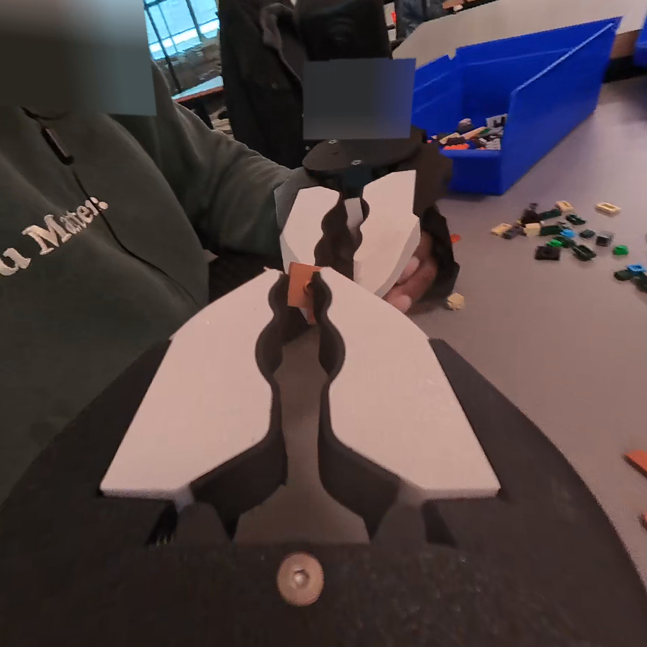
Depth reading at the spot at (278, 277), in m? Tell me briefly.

Somewhere near 0.118 meters.

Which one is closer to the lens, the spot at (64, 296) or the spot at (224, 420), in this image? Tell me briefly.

The spot at (224, 420) is nearer the lens.

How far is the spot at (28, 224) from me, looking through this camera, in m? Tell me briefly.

Somewhere near 0.216 meters.

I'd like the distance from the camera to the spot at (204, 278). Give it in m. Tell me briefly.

Estimated at 0.350 meters.

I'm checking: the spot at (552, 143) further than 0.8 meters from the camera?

No

